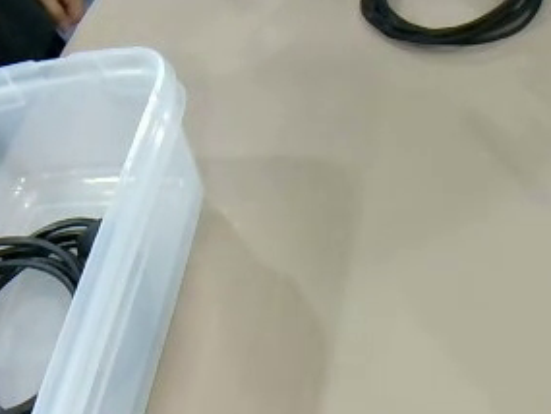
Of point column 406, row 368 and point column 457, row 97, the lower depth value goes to point column 406, row 368.
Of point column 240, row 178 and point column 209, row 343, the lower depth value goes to point column 209, row 343.
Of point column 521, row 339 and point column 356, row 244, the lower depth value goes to point column 521, row 339.
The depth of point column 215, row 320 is 17.3 inches.
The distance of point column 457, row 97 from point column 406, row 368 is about 8.4 inches.
